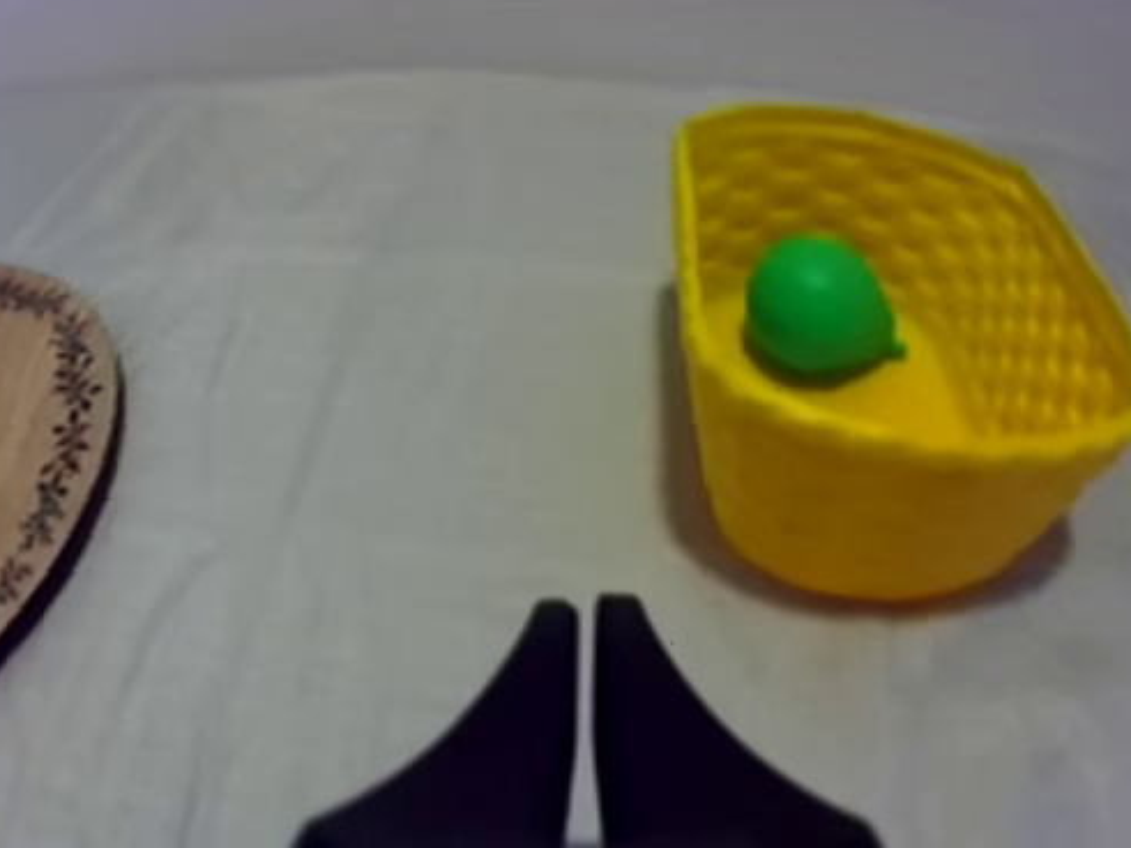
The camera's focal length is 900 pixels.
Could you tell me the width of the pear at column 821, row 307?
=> Around 66 millimeters, I'd say.
